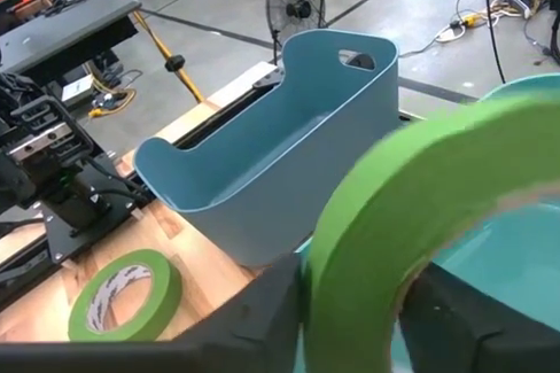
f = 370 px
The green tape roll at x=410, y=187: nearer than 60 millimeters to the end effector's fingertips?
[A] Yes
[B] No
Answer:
[A]
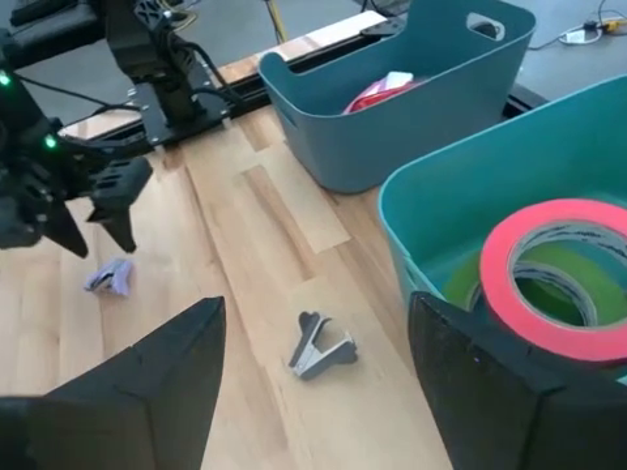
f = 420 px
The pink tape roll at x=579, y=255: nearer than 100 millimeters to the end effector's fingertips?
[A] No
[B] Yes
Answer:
[A]
